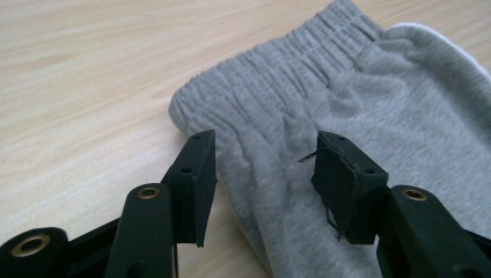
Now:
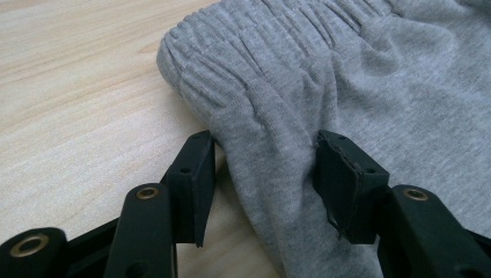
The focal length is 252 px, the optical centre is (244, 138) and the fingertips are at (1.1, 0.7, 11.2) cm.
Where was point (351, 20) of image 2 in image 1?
[321, 74]
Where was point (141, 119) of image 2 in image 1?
[156, 155]
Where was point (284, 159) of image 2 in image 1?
[266, 188]
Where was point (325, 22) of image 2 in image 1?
[300, 78]
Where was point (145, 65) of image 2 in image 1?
[157, 109]
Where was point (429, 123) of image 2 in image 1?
[382, 159]
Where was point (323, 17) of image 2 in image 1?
[298, 74]
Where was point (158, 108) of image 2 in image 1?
[169, 145]
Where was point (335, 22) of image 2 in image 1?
[308, 76]
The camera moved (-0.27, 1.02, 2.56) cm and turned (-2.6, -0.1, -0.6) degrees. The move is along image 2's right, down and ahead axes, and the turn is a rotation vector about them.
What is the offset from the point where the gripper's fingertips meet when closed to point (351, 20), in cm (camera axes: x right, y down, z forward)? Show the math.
Match in image 1: (321, 74)
Lens distortion: small
Corrected for the turn = (321, 74) rotated by (2.6, 0.1, 0.6) degrees = (323, 62)
Parallax in y = 62 - 20 = 42 px
Pixels from centre = 62 - 138 = -76 px
Depth = (focal length * move down - pixels from centre * move ahead) / parallax = (252 * 1.02 - (-76) * 2.56) / 42 = (257.04 - (-194.56)) / 42 = 451.6 / 42 = 10.8 cm
Right of the camera = (x - centre x) * depth / focal length = (351 - 244) * 10.8 / 252 = 4.6 cm
Down from the camera = (y - centre y) * depth / focal length = (20 - 138) * 10.8 / 252 = -5.1 cm
From the fingertips = (right, down, depth) - fingertips = (4.6, -5.1, 10.8) - (1.1, 0.7, 11.2) = (3.5, -5.8, -0.4) cm
Between the fingers? no
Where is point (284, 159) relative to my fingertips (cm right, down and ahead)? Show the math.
Match in image 1: (266, 188)
Lens distortion: small, but the parallax is too slight for a reliable depth
Estimated depth ~ 8.7 cm
Right of the camera = (x - centre x) * depth / focal length = (284 - 244) * 8.7 / 252 = 1.4 cm
Down from the camera = (y - centre y) * depth / focal length = (159 - 138) * 8.7 / 252 = 0.7 cm
From the fingertips = (right, down, depth) - fingertips = (1.4, 0.7, 8.7) - (1.1, 0.7, 11.2) = (0.3, 0.0, -2.5) cm
Between the fingers? yes
